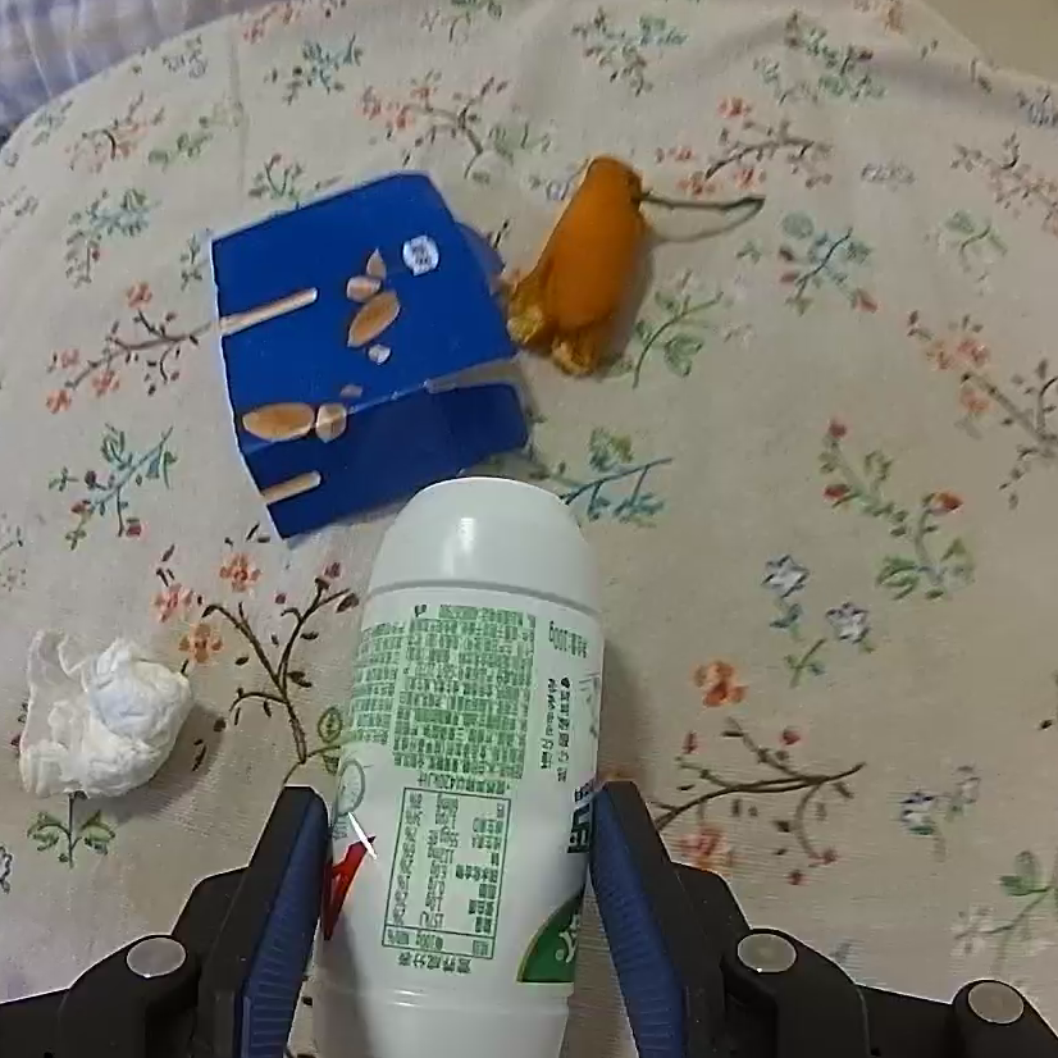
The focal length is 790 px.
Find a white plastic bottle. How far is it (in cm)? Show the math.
Pixel: (459, 835)
Opposite edges: (332, 826), (586, 856)
Span in the image = sqrt((586 - 332)^2 + (856 - 826)^2) = 256 px
Actual span ≈ 3.7 cm
Depth = focal length * actual span / span in the image = 790 * 3.7 / 256 = 11.4 cm
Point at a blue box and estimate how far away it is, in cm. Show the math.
Pixel: (338, 431)
Opposite edges: (229, 395), (495, 300)
Span in the image = sqrt((495 - 229)^2 + (395 - 300)^2) = 282 px
Actual span ≈ 7.0 cm
Depth = focal length * actual span / span in the image = 790 * 7.0 / 282 = 19.6 cm
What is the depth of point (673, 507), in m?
0.178
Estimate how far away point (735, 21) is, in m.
0.231
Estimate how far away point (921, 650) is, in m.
0.157
